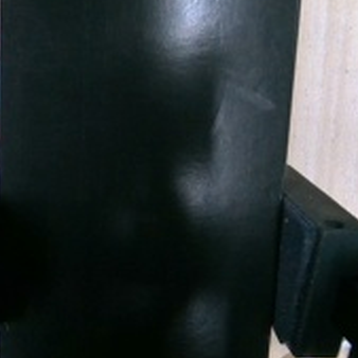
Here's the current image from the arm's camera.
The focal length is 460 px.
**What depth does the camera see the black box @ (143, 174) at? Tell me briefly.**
Approximately 8.2 cm.

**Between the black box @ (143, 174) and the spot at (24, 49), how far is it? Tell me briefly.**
The distance is about 3.0 cm.

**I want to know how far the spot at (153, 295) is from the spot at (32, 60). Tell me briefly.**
Best guess: 4.7 cm.

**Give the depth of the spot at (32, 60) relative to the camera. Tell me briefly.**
7.7 cm, roughly.

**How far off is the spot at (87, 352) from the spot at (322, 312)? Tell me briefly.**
Just about 4.2 cm.

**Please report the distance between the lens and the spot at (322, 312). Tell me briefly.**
About 8.3 cm from the camera.

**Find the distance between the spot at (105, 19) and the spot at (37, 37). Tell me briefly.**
Straight line: 1.2 cm.

